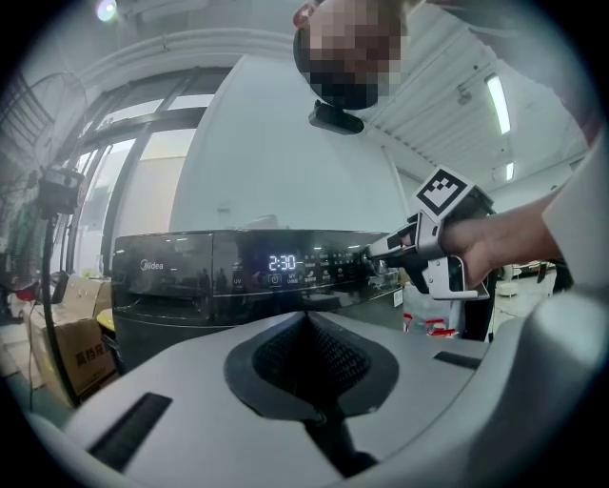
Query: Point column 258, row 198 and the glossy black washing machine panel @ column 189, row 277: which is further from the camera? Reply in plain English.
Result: Comparing the glossy black washing machine panel @ column 189, row 277 and point column 258, row 198, the more distant object is point column 258, row 198.
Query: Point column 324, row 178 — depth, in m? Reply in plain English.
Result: Point column 324, row 178 is at a depth of 1.313 m.
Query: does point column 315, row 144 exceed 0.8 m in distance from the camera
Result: yep
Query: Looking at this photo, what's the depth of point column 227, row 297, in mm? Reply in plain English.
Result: In this image, the depth of point column 227, row 297 is roughly 191 mm.
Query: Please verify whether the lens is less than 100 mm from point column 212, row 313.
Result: nope
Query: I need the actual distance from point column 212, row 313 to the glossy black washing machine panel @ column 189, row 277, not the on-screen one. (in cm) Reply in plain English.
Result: The Euclidean distance from point column 212, row 313 to the glossy black washing machine panel @ column 189, row 277 measures 6.4 cm.
